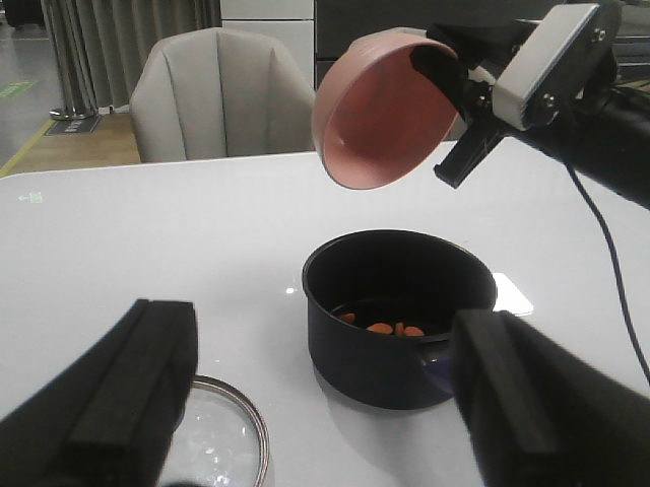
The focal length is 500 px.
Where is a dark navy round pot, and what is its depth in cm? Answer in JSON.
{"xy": [389, 276], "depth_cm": 53.8}
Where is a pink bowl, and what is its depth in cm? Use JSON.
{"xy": [382, 117], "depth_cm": 43.9}
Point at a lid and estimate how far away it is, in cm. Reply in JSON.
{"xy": [219, 441], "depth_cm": 39.7}
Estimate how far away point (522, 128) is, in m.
0.282
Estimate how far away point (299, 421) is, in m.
0.414
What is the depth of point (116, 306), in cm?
55.0
